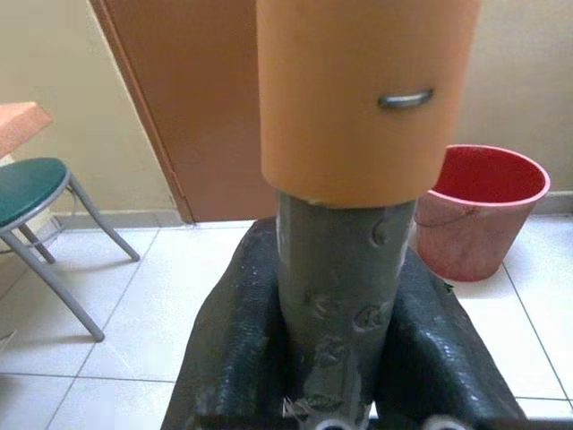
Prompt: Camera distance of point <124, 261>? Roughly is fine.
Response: Roughly 50 inches.

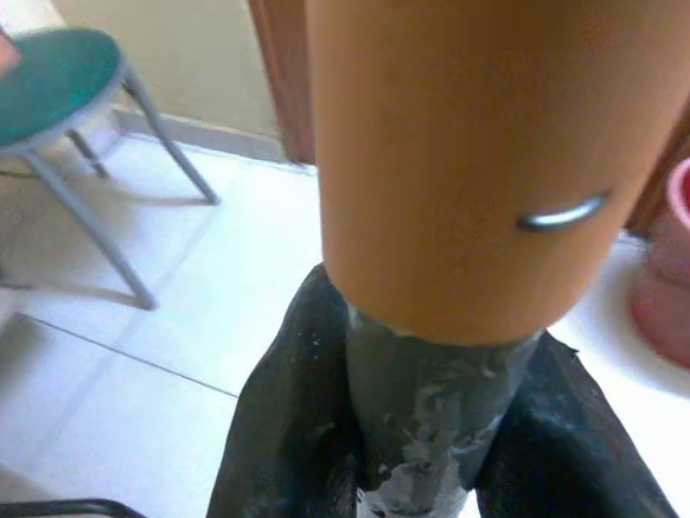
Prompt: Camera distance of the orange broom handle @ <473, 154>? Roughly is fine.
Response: Roughly 2 inches.

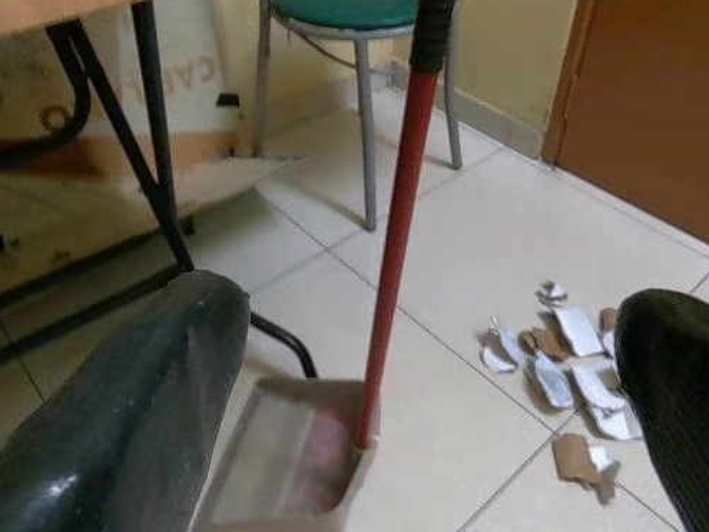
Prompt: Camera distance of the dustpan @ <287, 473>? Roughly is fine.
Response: Roughly 33 inches.

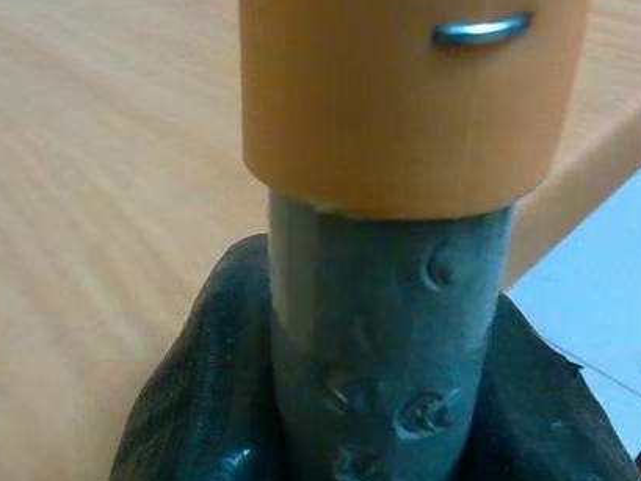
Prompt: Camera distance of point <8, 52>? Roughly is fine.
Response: Roughly 9 inches.

